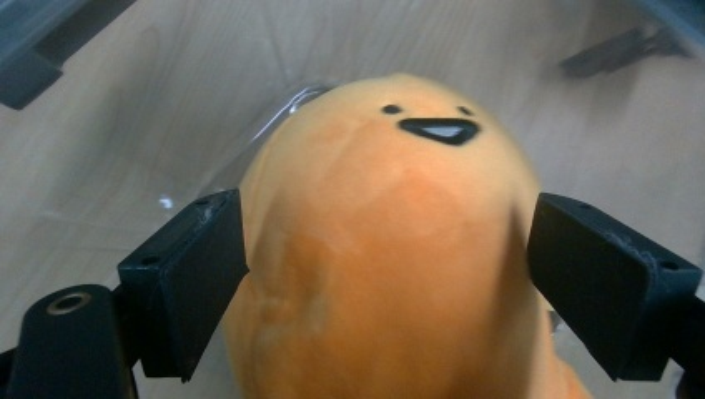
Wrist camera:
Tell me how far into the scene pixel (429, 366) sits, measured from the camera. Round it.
9 centimetres
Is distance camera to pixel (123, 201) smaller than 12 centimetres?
No
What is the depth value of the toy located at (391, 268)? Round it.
9 centimetres
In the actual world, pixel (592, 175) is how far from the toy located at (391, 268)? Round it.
18 centimetres
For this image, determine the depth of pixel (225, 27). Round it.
22 centimetres
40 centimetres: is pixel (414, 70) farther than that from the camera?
No
